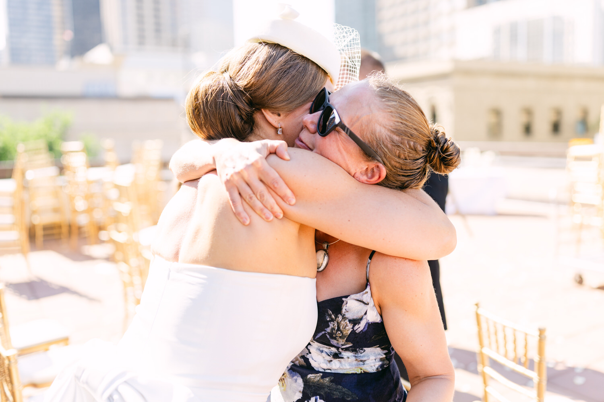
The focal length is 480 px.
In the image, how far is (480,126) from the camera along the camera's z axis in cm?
3522

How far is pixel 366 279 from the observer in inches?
52.0

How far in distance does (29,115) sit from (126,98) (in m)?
3.91

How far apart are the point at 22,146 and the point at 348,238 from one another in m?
7.22

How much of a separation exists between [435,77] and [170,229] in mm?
34943

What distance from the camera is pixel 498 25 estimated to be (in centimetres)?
7231

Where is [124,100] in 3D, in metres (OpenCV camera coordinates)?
(-7.84, -4.45, 21.38)

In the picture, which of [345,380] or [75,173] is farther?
[75,173]

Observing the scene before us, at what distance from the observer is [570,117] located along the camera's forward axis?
3853cm

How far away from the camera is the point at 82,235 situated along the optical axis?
8945 mm

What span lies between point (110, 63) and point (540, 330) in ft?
99.8

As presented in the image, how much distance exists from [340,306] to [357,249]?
0.17 metres

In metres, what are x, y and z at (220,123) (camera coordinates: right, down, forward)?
(-0.24, -0.23, 1.42)

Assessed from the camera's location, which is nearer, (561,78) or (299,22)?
(299,22)

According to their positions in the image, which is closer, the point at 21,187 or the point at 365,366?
the point at 365,366

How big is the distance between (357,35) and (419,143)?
2.67 ft

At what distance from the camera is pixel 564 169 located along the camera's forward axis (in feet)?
54.6

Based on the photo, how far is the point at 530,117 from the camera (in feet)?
126

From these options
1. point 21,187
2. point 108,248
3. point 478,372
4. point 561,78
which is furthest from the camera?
point 561,78

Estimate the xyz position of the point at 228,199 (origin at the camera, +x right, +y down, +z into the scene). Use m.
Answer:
(-0.18, 0.00, 1.20)

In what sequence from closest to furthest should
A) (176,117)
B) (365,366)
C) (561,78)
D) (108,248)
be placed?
(365,366)
(108,248)
(176,117)
(561,78)

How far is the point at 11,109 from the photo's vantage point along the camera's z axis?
65.3 ft

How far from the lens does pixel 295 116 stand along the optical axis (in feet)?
4.58
